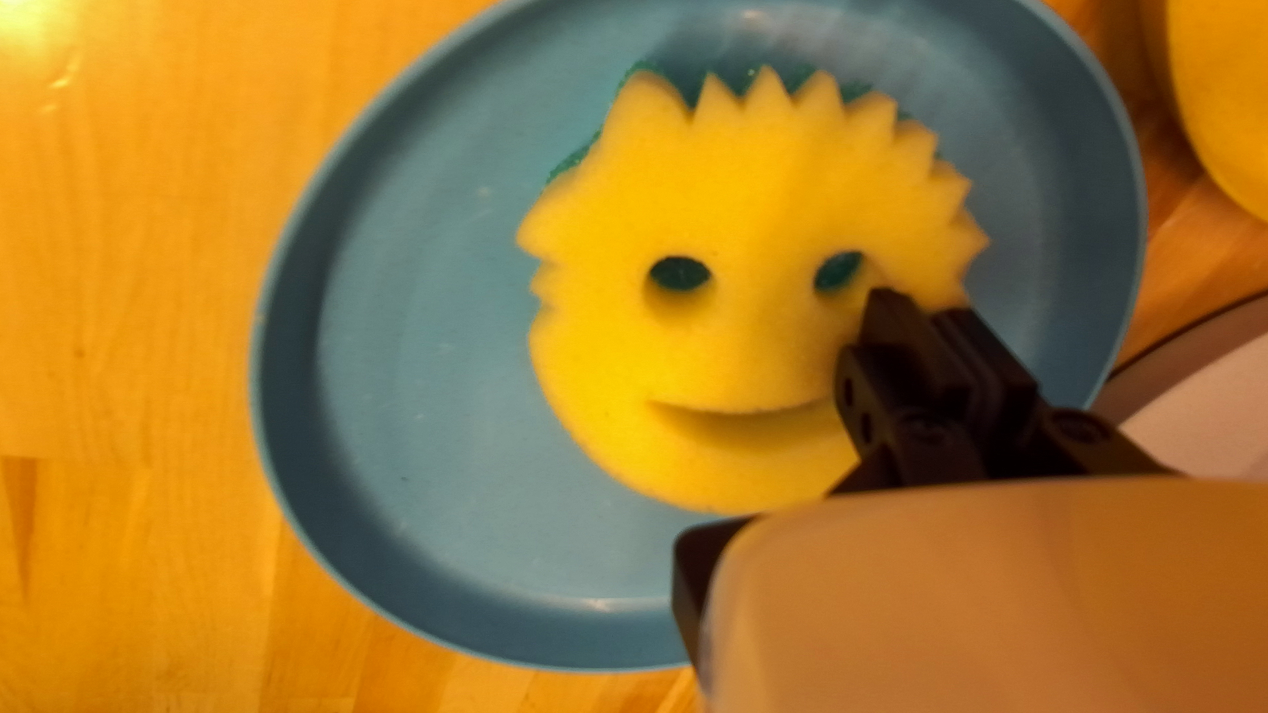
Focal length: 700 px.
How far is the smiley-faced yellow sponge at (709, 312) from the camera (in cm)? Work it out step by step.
True span ~ 9.4 cm
Endpoints: (602, 469), (855, 100)
Span in the image = sqrt((855 - 602)**2 + (469 - 100)**2) = 447 px
Depth = focal length * true span / span in the image = 700 * 9.4 / 447 = 14.7 cm
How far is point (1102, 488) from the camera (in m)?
0.078
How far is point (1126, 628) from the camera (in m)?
0.063
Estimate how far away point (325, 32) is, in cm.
14.6
